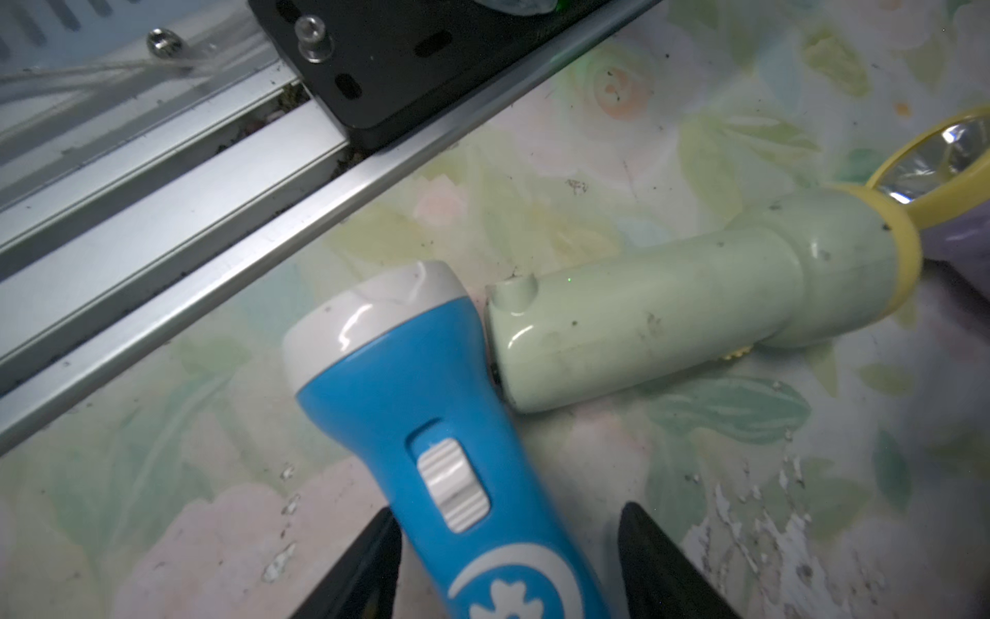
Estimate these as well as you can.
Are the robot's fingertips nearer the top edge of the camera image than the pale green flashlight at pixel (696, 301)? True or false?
False.
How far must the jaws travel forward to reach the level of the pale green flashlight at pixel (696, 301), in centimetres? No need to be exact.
3 cm.
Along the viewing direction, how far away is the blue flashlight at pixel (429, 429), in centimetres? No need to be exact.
8 cm.
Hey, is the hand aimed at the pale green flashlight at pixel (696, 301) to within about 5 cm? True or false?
False.
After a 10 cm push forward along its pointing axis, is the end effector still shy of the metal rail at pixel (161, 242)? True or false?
False.
